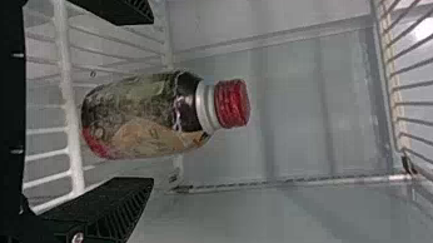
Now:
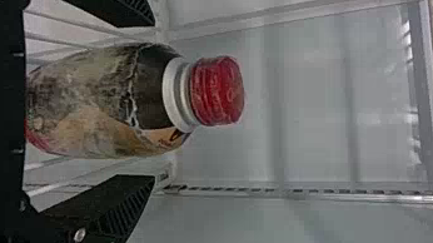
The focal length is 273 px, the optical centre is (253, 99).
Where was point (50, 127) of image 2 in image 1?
[109, 135]
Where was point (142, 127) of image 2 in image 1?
[183, 131]
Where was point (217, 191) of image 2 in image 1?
[220, 187]
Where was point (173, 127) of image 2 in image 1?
[202, 130]
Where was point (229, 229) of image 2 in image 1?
[238, 210]
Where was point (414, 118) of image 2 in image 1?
[374, 119]
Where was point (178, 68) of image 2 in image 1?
[205, 88]
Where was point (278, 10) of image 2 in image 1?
[264, 37]
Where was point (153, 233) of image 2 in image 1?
[178, 218]
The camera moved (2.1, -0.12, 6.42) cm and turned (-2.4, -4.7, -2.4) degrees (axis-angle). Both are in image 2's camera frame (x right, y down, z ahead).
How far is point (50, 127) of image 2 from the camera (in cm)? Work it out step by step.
Same point in image 1: (109, 135)
Lens distortion: small
Without the rotation = (109, 135) rotated by (2.4, 4.7, 2.4) degrees = (136, 117)
Parallax in x = 136 - 50 = 86 px
Pixels from centre = 136 - 253 = -117 px
Depth = (focal length · move right - pixels from centre · move ahead) / parallax = (273 · 2.1 - (-117) · 6.42) / 86 = (573.3 - (-751.14)) / 86 = 1324.44 / 86 = 15.4 cm
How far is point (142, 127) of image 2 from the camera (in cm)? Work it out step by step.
Same point in image 1: (183, 131)
Lens distortion: small
Without the rotation = (183, 131) rotated by (2.4, 4.7, 2.4) degrees = (206, 117)
Parallax in x = 206 - 142 = 64 px
Pixels from centre = 206 - 253 = -47 px
Depth = (focal length · move right - pixels from centre · move ahead) / parallax = (273 · 2.1 - (-47) · 6.42) / 64 = (573.3 - (-301.74)) / 64 = 875.04 / 64 = 13.7 cm
